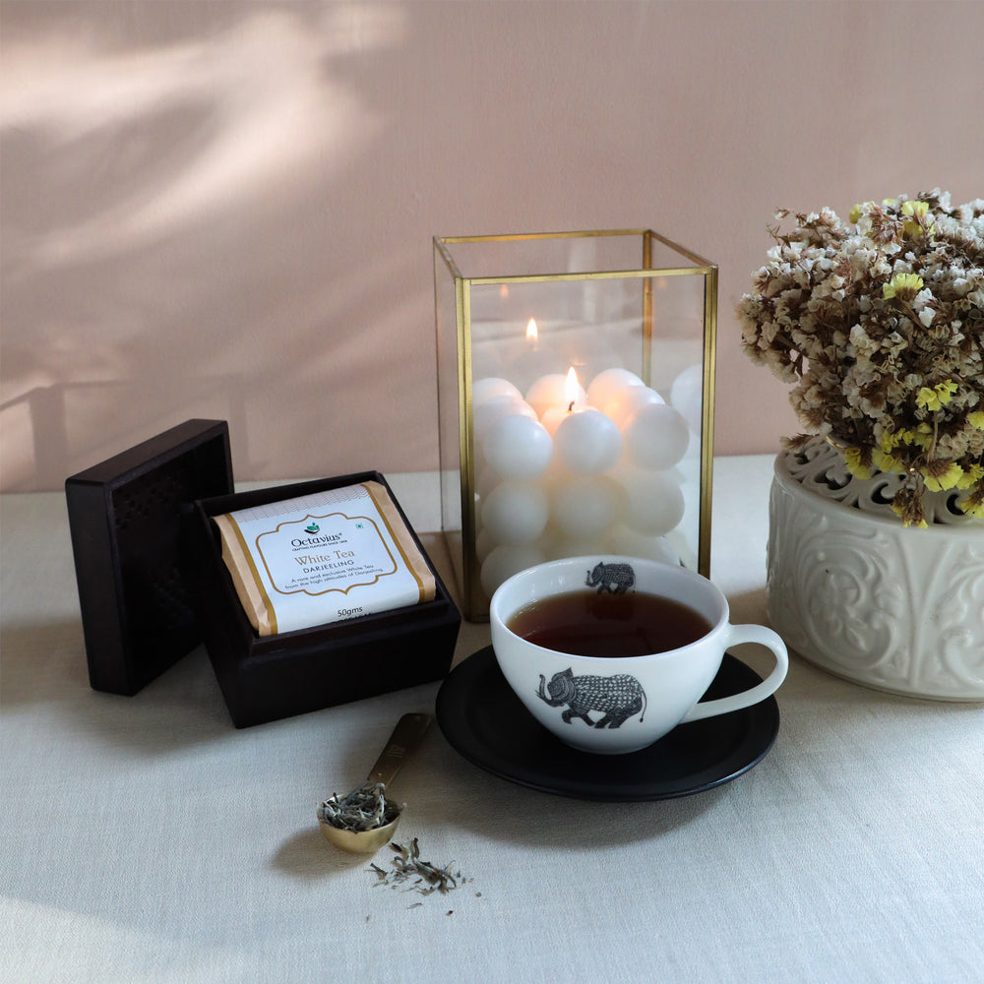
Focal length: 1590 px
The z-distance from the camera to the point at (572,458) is 77.8 cm.
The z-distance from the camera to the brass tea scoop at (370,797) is 66.4 cm.
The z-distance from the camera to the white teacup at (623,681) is 64.4 cm.
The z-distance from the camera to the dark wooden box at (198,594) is 77.5 cm.
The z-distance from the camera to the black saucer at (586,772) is 66.4 cm.
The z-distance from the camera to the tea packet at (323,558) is 73.7 cm.
